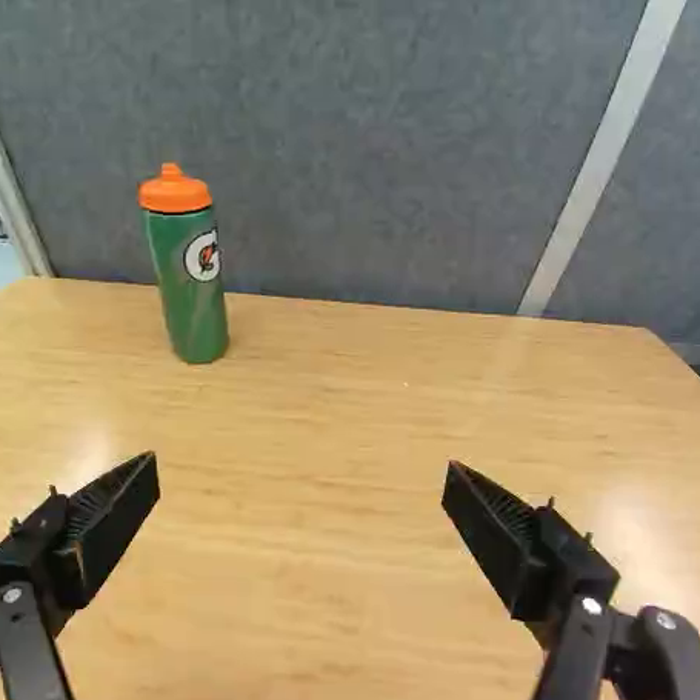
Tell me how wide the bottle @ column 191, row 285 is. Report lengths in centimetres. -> 7.3 cm.
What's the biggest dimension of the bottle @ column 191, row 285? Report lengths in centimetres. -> 22.5 cm.
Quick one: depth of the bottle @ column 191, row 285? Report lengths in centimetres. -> 40.9 cm.
